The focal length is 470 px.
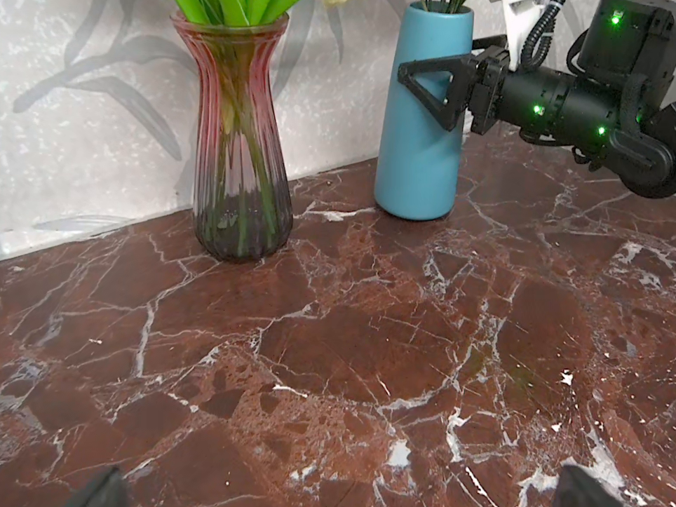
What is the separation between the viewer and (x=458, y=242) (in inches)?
20.89

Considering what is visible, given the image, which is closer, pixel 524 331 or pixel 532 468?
pixel 532 468

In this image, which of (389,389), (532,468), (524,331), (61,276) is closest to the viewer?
(532,468)

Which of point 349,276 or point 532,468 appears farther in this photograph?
point 349,276

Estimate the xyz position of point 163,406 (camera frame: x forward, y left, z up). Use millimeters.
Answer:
(350, 127, -103)

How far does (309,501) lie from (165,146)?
1.363ft

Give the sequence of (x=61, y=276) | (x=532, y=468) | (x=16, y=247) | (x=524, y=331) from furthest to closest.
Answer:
(x=16, y=247) > (x=61, y=276) > (x=524, y=331) > (x=532, y=468)

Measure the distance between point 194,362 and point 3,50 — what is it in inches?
12.90

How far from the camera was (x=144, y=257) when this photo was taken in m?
0.486

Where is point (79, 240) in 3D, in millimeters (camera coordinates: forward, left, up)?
(504, 276, 14)

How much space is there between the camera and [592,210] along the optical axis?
0.601 metres

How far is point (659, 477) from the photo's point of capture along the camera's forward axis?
323 millimetres

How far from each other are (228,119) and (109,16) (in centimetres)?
18.2

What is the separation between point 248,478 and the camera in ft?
1.018

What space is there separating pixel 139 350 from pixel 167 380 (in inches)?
1.64

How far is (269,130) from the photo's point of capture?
1.455 ft

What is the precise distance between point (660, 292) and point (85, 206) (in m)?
0.624

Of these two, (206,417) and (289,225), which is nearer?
(206,417)

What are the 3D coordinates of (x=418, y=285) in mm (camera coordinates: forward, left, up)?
(472, -81, -28)

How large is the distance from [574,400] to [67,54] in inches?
21.48

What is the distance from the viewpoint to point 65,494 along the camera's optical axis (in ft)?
0.979

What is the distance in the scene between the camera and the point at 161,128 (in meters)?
0.549

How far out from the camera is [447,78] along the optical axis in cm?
47.1
